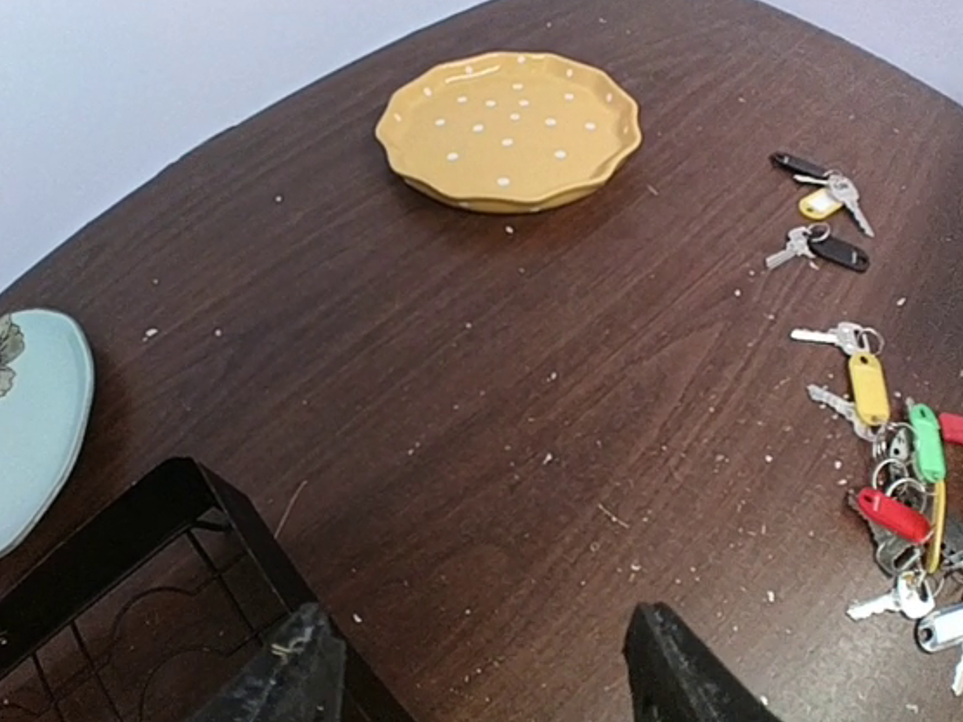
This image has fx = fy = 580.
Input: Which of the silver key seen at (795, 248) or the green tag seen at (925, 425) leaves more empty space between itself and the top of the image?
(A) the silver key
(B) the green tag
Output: B
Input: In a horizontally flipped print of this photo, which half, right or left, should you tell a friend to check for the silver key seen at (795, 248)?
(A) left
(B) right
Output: A
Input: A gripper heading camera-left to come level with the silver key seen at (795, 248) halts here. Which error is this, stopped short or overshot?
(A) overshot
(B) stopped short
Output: A
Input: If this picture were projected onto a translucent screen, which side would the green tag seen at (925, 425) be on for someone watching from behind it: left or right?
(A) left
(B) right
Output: A
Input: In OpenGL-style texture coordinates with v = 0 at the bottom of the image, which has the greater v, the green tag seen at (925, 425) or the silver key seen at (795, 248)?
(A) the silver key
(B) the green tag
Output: A
